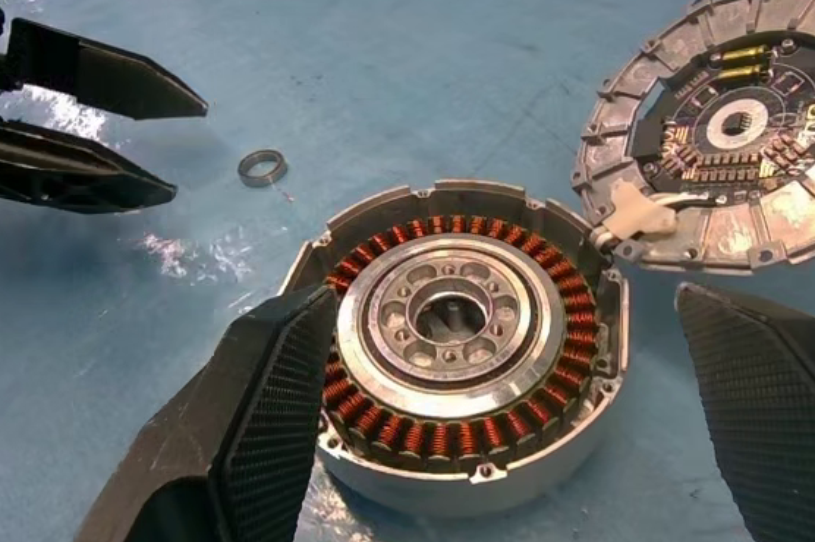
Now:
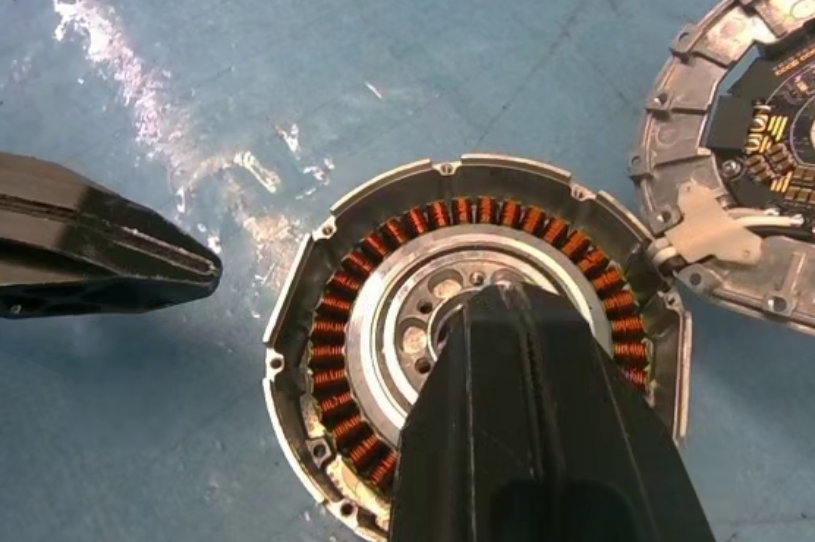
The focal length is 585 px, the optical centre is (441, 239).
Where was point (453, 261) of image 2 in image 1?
[428, 258]
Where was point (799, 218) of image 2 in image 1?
[705, 195]
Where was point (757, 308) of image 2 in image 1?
[677, 263]
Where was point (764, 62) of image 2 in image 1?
[669, 92]
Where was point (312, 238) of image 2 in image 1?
[311, 244]
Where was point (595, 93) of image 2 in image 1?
[555, 153]
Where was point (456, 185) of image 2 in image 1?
[431, 207]
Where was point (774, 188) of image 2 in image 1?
[684, 177]
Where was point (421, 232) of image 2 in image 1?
[402, 241]
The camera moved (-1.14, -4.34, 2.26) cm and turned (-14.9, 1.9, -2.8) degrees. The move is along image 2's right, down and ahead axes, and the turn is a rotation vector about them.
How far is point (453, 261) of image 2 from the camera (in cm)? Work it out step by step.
Match in image 1: (428, 258)
Lens distortion: small
With the camera's turn undone = (428, 258) rotated by (14.9, -1.9, 2.8) degrees = (411, 102)
Shift in y = 102 − 261 = -159 px
Pixels from centre = 102 − 239 = -137 px
Depth = (focal length × move down − pixels from centre × move ahead) / shift = (585 × (-4.34) − (-137) × 2.26) / (-159) = (-2538.9 − (-309.62)) / (-159) = -2229.28 / (-159) = 14.0 cm
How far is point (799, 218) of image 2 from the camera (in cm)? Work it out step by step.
Match in image 1: (705, 195)
Lens distortion: small
With the camera's turn undone = (705, 195) rotated by (14.9, -1.9, 2.8) degrees = (701, 51)
Shift in y = 51 − 218 = -167 px
Pixels from centre = 51 − 239 = -188 px
Depth = (focal length × move down − pixels from centre × move ahead) / shift = (585 × (-4.34) − (-188) × 2.26) / (-167) = (-2538.9 − (-424.88)) / (-167) = -2114.02 / (-167) = 12.7 cm
